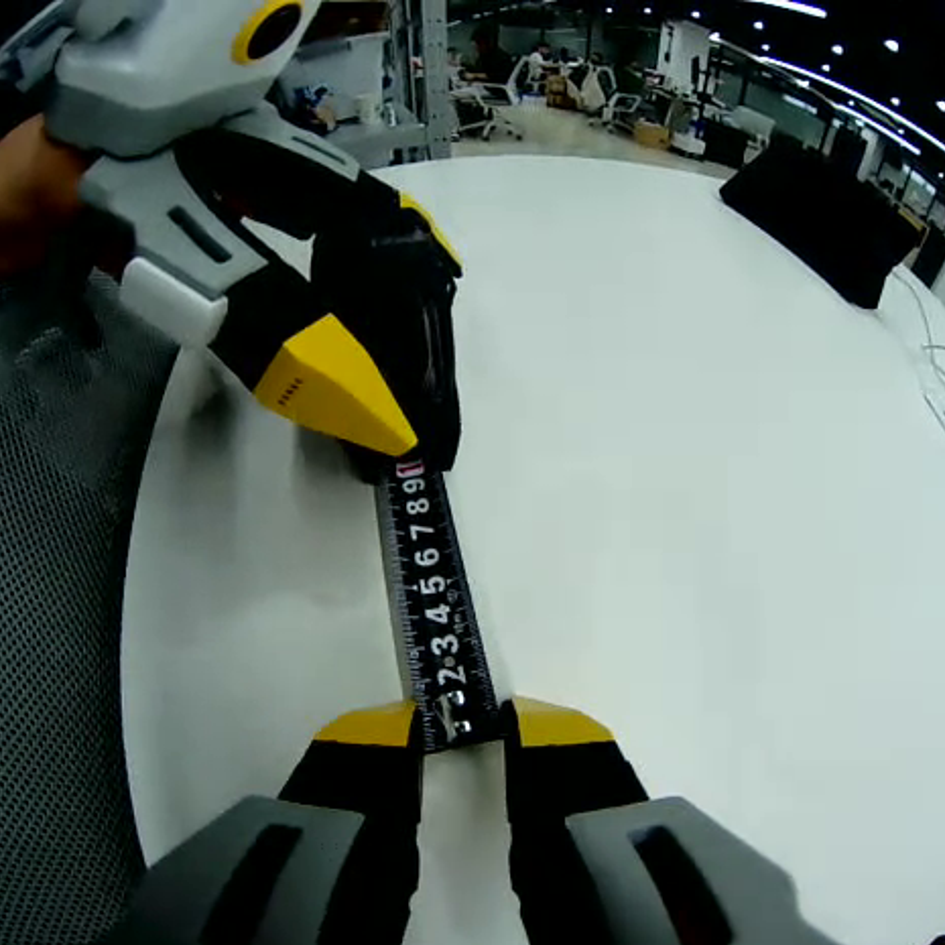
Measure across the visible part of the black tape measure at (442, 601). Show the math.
Actual size: about 2.5 cm
Edge pixels: (393, 614), (470, 595)
Size in the image = sqrt((470 - 393)^2 + (614 - 595)^2) = 79 px
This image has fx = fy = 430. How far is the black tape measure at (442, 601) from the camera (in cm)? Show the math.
Distance = focal length * actual size / size in the image = 430 * 2.5 / 79 = 13.6 cm
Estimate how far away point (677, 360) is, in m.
0.202
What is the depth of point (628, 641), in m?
0.134
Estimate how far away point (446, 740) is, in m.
0.108
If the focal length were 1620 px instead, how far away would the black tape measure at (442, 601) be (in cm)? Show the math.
Distance = focal length * actual size / size in the image = 1620 * 2.5 / 79 = 51.3 cm
